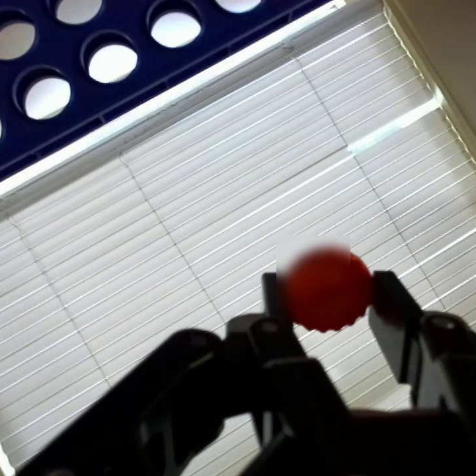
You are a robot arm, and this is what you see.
In camera coordinates, the orange disc at pixel (326, 289) has a depth of 6.0 inches.
The span of the orange disc at pixel (326, 289) from edge to edge is 1.1 inches.
